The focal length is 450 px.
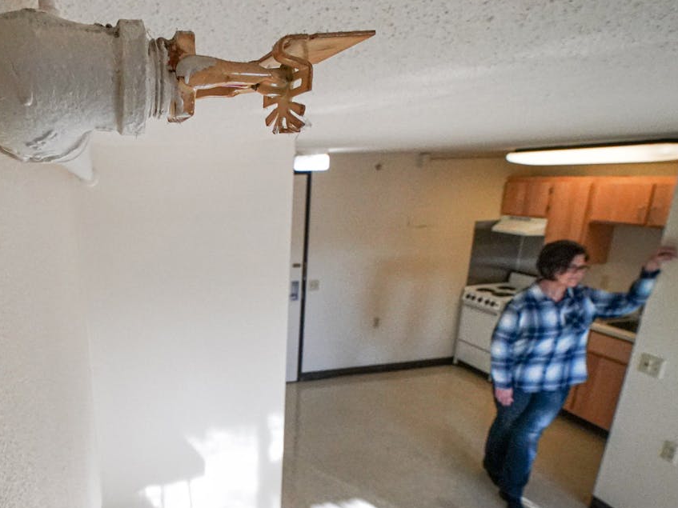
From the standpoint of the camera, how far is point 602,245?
407 cm

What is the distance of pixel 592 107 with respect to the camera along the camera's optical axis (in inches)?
59.8

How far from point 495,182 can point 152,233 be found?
376 cm

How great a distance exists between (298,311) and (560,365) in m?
2.16

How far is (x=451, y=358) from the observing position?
496 centimetres

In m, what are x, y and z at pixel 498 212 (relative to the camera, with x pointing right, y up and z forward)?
(1.52, 0.39, 4.83)

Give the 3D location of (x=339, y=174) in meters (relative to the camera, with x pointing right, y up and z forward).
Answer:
(-0.03, 0.68, 4.06)

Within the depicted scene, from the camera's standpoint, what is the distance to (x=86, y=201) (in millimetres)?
1680

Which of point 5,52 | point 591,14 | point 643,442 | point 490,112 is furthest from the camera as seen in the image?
point 643,442

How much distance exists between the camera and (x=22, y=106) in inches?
10.0

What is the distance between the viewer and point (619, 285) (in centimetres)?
407

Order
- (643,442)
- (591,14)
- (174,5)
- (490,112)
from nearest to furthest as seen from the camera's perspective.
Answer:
(174,5) → (591,14) → (490,112) → (643,442)

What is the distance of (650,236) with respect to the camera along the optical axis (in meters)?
3.93

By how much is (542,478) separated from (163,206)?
2.94 m

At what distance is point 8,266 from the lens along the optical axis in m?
0.46

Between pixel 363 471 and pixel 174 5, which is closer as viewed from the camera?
pixel 174 5

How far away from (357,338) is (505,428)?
5.98 ft

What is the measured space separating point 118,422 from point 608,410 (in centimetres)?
340

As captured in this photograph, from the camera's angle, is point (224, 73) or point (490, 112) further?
point (490, 112)

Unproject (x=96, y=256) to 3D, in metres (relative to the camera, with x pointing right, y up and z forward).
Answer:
(-1.01, -0.01, 1.73)

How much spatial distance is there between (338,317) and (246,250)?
8.03 ft

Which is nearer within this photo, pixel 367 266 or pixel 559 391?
pixel 559 391

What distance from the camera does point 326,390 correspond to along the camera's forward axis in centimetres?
406
